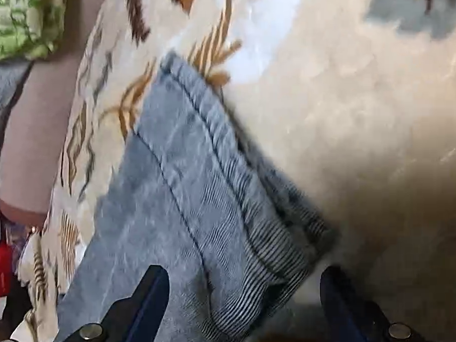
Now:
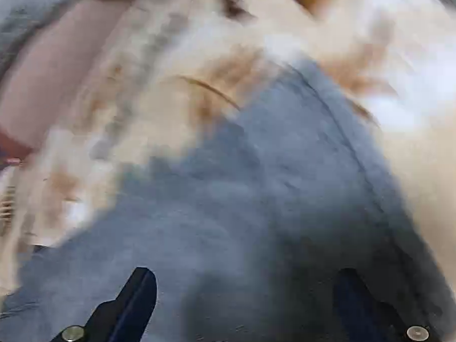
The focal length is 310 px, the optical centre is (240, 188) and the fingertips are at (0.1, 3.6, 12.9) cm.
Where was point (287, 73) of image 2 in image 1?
[158, 71]
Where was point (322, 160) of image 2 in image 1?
[193, 136]
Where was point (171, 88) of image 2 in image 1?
[104, 121]
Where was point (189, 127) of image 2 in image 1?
[119, 148]
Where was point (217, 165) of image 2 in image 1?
[139, 172]
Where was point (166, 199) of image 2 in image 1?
[122, 214]
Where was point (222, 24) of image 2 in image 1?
[134, 48]
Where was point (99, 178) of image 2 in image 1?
[84, 216]
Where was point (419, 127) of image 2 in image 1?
[267, 67]
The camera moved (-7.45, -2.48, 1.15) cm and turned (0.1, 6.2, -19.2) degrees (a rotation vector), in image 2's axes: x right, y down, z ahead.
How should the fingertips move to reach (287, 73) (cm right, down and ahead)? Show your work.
In image 1: (158, 71)
Lens distortion: large, but it has little effect on this depth
Corrected for the turn = (158, 71) rotated by (-0.1, -6.2, 19.2) degrees = (167, 42)
Shift in x = 167 - 287 = -120 px
Pixels from centre = 167 - 240 = -73 px
Depth = (focal length * move right - pixels from centre * move ahead) / shift = (310 * (-7.45) - (-73) * 1.15) / (-120) = (-2309.5 - (-83.95)) / (-120) = -2225.55 / (-120) = 18.5 cm
Right of the camera ≈ 3.0 cm
Down from the camera ≈ -7.4 cm
Offset = (right, down, depth) - fingertips = (3.0, -7.4, 18.5) - (0.1, 3.6, 12.9) = (2.9, -11.0, 5.6) cm
If I closed now, would that point be between the fingertips? no
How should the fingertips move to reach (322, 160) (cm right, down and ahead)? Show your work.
In image 1: (193, 136)
Lens distortion: small
Corrected for the turn = (193, 136) rotated by (-0.1, -6.2, 19.2) degrees = (179, 117)
Shift in x = 179 - 322 = -143 px
Pixels from centre = 179 - 240 = -61 px
Depth = (focal length * move right - pixels from centre * move ahead) / shift = (310 * (-7.45) - (-61) * 1.15) / (-143) = (-2309.5 - (-70.15)) / (-143) = -2239.35 / (-143) = 15.7 cm
Right of the camera = (x - centre x) * depth / focal length = (322 - 240) * 15.7 / 310 = 4.2 cm
Down from the camera = (y - centre y) * depth / focal length = (160 - 188) * 15.7 / 310 = -1.4 cm
Offset = (right, down, depth) - fingertips = (4.2, -1.4, 15.7) - (0.1, 3.6, 12.9) = (4.1, -5.0, 2.8) cm
If I closed now, would that point be between the fingertips? no
